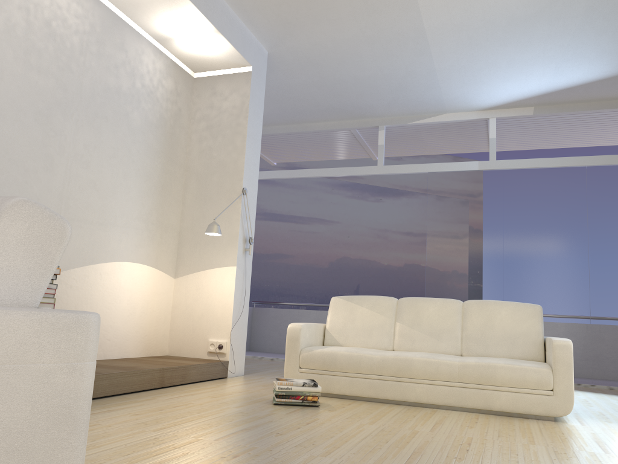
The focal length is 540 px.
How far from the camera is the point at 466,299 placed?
705 centimetres

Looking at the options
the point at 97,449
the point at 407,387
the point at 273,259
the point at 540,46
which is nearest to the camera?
the point at 97,449

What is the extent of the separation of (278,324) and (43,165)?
18.6 ft

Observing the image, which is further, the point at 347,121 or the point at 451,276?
the point at 347,121

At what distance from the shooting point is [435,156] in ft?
47.8

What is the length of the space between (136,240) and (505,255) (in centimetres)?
462

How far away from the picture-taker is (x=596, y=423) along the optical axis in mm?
3742

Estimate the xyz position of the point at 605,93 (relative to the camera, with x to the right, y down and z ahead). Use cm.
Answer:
(369, -172, 666)

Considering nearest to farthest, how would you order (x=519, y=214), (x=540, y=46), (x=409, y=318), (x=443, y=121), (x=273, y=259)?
(x=409, y=318), (x=540, y=46), (x=519, y=214), (x=443, y=121), (x=273, y=259)

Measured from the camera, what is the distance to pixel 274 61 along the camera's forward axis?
20.7ft

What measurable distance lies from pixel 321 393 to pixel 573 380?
6.04ft

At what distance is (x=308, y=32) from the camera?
5.65m

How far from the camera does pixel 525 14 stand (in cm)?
510

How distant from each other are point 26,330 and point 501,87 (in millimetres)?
6608

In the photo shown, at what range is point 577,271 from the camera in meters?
6.66

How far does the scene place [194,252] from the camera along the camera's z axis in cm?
556

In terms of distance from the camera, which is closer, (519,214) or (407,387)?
(407,387)

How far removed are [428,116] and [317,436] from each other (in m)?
5.80

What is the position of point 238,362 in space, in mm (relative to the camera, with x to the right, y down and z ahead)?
(-710, 1314, 5407)

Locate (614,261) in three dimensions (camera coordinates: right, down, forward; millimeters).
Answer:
(3731, 365, 6545)

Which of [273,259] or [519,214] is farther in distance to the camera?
[273,259]

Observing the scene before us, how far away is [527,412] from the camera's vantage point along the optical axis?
375 cm

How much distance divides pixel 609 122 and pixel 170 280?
618 centimetres
